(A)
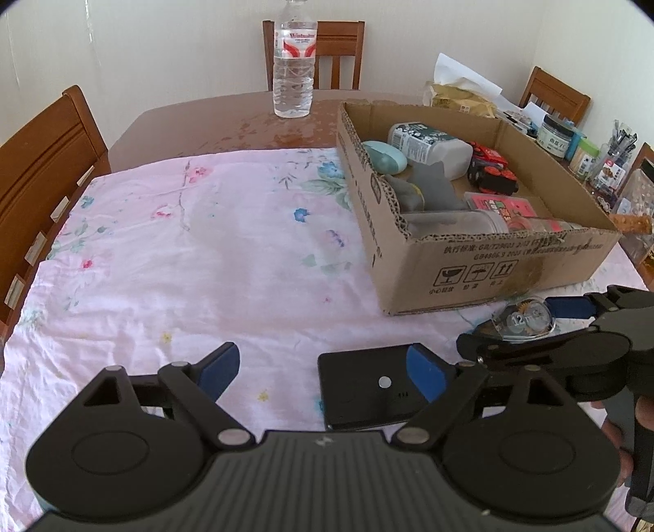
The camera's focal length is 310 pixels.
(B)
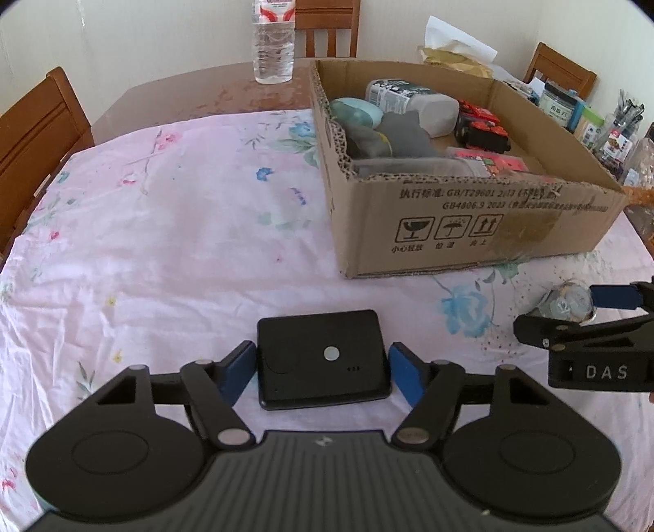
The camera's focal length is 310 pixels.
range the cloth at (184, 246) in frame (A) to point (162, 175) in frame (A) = 0.140 m
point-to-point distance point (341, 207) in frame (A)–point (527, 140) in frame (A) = 0.273 m
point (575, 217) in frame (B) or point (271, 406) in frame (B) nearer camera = point (271, 406) in frame (B)
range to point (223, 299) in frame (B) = 0.176 m
